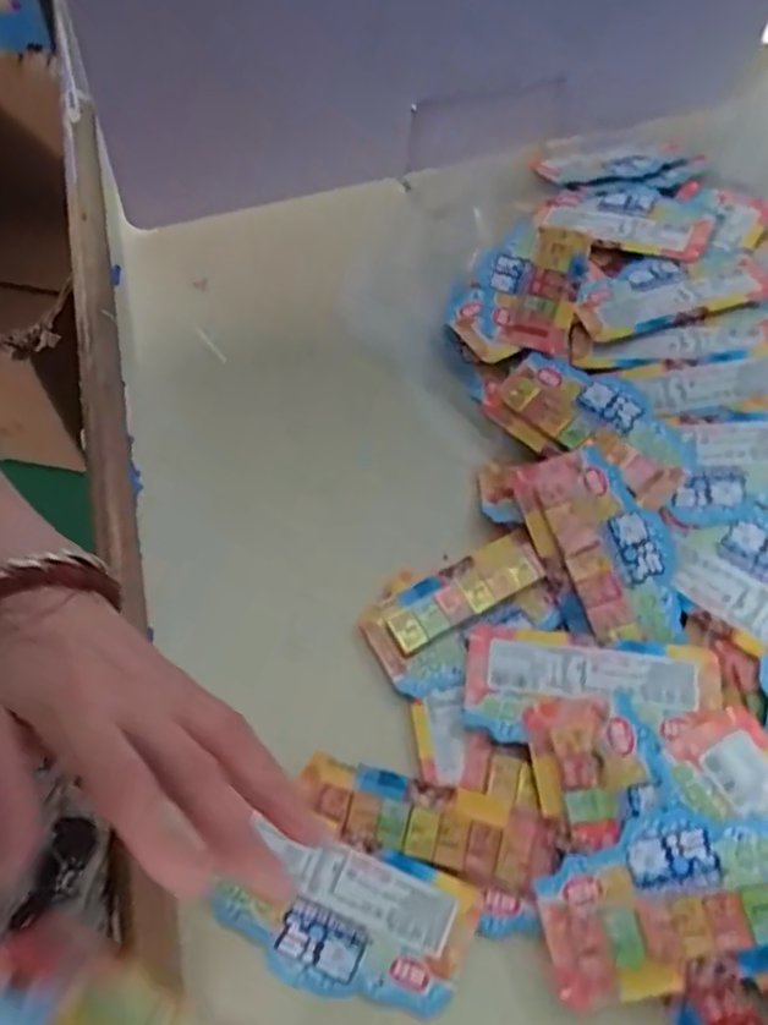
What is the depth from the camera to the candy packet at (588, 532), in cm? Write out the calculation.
Edges: (555, 457), (668, 643)
Actual span parallel to the image plane ≈ 14.1 cm
Span in pixels = √((668 − 555)² + (643 − 457)²) = 218 px
Focal length ≈ 750 px
Distance = focal length × actual span ÷ span in pixels = 750 × 14.1 ÷ 218 = 48.5 cm
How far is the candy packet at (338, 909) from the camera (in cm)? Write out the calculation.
Edges: (218, 889), (466, 952)
Actual span parallel to the image plane ≈ 13.7 cm
Span in pixels = √((466 − 218)² + (952 − 889)²) = 256 px
Distance = focal length × actual span ÷ span in pixels = 750 × 13.7 ÷ 256 = 40.1 cm
